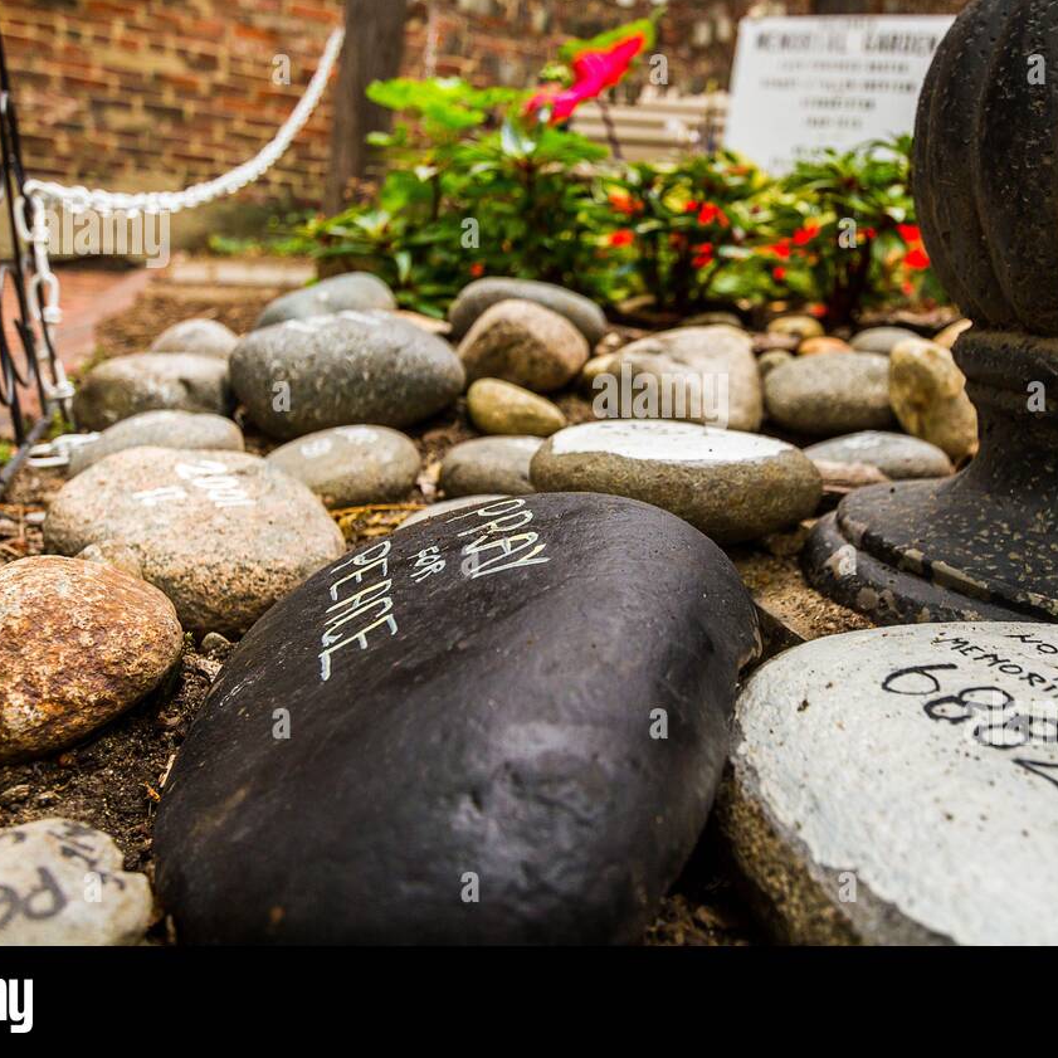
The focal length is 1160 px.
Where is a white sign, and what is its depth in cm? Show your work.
Pixel: (825, 83)
Edges: (730, 117), (954, 22)
Apparent size = √((954 - 730)² + (117 - 22)²) = 243 px
Physical size ≈ 36.7 cm
Depth = focal length × physical size / apparent size = 1160 × 36.7 / 243 = 175.2 cm
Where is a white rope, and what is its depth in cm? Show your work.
Pixel: (147, 208)
Edges: (27, 296), (340, 50)
Apparent size = √((340 - 27)² + (296 - 50)²) = 398 px
Physical size ≈ 39.7 cm
Depth = focal length × physical size / apparent size = 1160 × 39.7 / 398 = 115.7 cm
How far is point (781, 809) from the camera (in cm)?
48.3
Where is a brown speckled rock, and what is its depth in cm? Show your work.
Pixel: (196, 529)
Edges: (53, 502), (340, 555)
Apparent size = √((340 - 53)² + (555 - 502)²) = 292 px
Physical size ≈ 17.7 cm
Depth = focal length × physical size / apparent size = 1160 × 17.7 / 292 = 70.3 cm
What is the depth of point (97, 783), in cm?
55.2
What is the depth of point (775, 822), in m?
0.48
